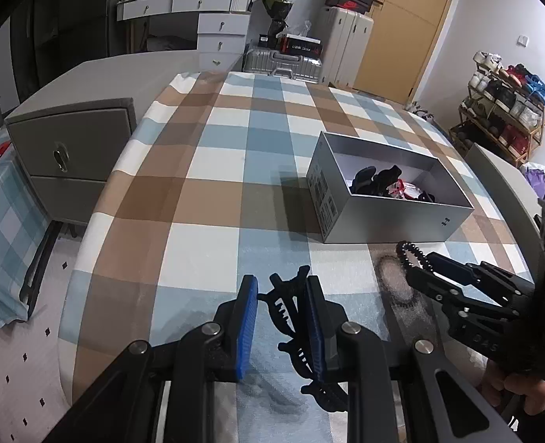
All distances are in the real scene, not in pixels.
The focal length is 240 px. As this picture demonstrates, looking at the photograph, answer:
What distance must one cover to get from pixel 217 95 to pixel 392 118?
406 mm

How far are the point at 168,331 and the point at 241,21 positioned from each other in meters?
1.72

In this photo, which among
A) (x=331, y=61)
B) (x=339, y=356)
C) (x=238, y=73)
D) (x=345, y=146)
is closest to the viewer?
(x=339, y=356)

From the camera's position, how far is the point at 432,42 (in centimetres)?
147.3

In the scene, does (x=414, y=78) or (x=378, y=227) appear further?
(x=414, y=78)

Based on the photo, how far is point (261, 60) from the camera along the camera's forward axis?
1209 millimetres

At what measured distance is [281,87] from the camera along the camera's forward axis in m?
0.48

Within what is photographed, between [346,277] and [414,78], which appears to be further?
[414,78]

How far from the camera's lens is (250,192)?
25.0 centimetres

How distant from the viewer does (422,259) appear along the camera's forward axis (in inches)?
8.00

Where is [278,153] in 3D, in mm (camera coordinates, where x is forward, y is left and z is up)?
(305, -8, 88)

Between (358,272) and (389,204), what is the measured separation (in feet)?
0.22

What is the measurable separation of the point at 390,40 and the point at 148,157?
94.34 inches

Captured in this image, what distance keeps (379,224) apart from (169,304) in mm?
192

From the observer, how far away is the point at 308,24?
1.28 m

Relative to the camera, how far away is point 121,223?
0.647ft

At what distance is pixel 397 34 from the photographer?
1.50 meters

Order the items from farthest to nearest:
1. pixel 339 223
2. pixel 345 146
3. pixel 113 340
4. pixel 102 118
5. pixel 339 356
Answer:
pixel 102 118 → pixel 345 146 → pixel 339 223 → pixel 113 340 → pixel 339 356

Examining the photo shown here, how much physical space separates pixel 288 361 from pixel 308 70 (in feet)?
4.99

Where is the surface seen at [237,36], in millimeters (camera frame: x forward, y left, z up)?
(1251, 241, 1227)

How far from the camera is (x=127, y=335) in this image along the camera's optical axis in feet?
0.46

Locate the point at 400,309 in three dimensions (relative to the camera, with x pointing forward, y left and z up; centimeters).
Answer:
(18.8, -11.7, -8.1)

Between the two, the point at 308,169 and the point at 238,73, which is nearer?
the point at 308,169
